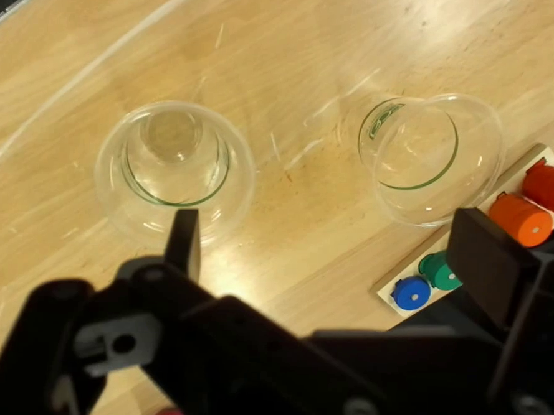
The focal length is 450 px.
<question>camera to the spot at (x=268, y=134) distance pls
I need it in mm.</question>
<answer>391 mm from the camera.</answer>
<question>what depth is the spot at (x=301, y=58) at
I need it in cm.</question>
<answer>It's about 36.9 cm away.</answer>
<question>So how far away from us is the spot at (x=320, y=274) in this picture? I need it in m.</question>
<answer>Somewhere near 0.469 m.</answer>
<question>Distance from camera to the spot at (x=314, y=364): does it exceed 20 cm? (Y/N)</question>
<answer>N</answer>
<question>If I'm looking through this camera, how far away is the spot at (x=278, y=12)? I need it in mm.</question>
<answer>349 mm, roughly.</answer>
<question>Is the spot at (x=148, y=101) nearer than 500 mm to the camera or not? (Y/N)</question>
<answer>Y</answer>
